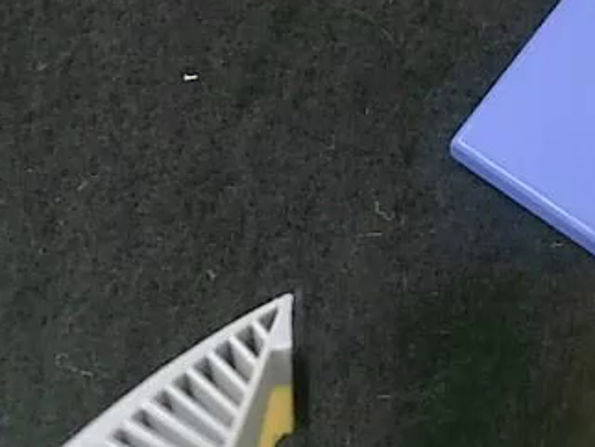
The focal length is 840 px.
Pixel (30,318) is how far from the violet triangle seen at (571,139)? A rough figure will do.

11 cm

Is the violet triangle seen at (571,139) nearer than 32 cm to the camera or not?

yes

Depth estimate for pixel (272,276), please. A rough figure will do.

16 cm

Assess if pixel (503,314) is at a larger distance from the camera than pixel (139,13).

no

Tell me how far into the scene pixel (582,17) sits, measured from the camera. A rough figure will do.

15 cm

